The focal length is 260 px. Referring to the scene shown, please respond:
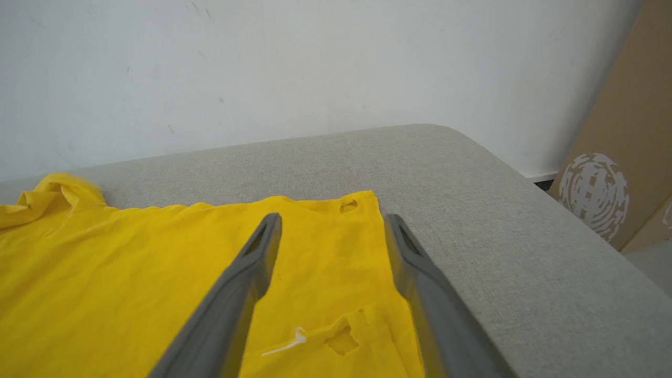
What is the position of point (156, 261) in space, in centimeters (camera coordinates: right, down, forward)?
(-15.4, 6.4, 22.0)

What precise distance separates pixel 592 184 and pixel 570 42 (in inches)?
13.65

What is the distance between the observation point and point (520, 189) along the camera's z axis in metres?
0.307

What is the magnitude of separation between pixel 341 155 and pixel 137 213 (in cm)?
25.4

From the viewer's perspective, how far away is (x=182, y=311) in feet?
0.610

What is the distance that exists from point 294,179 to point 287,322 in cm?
18.0

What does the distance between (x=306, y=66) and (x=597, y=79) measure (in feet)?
2.407

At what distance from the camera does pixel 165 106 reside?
53.1 cm

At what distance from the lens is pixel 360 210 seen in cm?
25.9

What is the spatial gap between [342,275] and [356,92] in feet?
1.511

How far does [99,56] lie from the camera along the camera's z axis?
1.511 feet

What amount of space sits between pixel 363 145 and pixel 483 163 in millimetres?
171

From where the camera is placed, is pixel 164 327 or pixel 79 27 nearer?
pixel 164 327

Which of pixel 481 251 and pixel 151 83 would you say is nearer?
pixel 481 251

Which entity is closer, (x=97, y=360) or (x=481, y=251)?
(x=97, y=360)

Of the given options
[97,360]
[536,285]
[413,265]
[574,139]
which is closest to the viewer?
[413,265]

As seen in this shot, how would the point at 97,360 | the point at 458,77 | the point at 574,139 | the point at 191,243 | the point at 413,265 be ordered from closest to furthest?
the point at 413,265 < the point at 97,360 < the point at 191,243 < the point at 458,77 < the point at 574,139

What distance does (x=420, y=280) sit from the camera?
0.076m

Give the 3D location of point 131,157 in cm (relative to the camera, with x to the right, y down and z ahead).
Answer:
(-46.5, -6.8, 58.2)

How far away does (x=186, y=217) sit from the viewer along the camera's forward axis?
25.9cm

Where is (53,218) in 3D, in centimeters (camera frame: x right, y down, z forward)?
(-31.3, 3.5, 27.3)

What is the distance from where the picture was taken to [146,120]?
540 millimetres

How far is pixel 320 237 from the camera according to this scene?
0.229 meters
